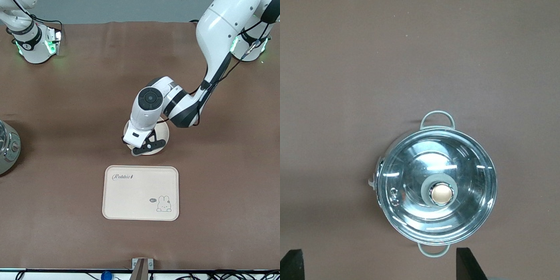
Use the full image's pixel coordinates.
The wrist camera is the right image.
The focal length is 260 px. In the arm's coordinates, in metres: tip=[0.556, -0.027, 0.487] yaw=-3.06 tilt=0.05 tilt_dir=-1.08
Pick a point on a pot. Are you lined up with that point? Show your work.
Pot: at (436, 192)
Spot straight below the gripper: (394, 172)
Error right in the image ≈ 0.079 m
Error up in the image ≈ -0.028 m
Image right, in the arm's axes = (cos(yaw), sin(yaw)) = (cos(-3.06), sin(-3.06)) = (-0.997, -0.082)
Image up, in the arm's axes = (-sin(yaw), cos(yaw)) = (0.082, -0.997)
Move = error right × image right + error up × image up = 0.079 × (-0.997, -0.082) + (-0.028) × (0.082, -0.997) = (-0.081, 0.021) m
Goal = tip + move = (0.556, -0.027) + (-0.081, 0.021) = (0.475, -0.006) m
Distance to move = √((-0.081)² + 0.021²) = 0.084 m
Lined up (within 0.02 m)? 0.084 ≥ 0.02, so no
